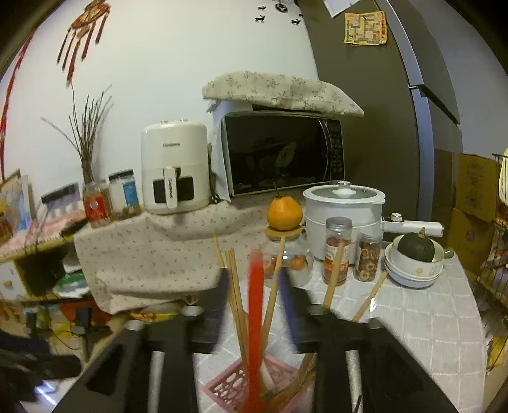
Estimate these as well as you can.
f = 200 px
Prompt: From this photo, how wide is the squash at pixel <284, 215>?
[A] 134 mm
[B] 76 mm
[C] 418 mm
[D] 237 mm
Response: [B]

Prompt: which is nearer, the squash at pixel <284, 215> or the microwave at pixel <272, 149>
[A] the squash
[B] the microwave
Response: [A]

